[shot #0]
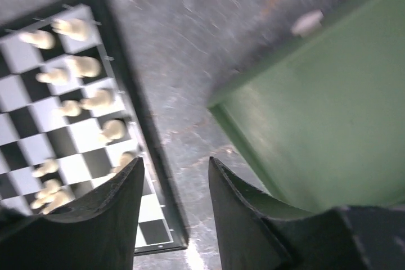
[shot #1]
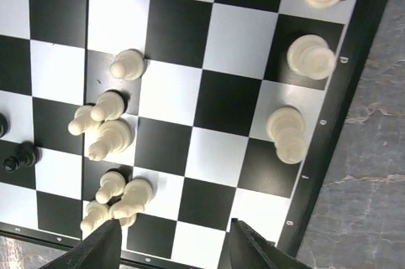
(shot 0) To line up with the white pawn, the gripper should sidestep left.
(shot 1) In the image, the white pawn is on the right.
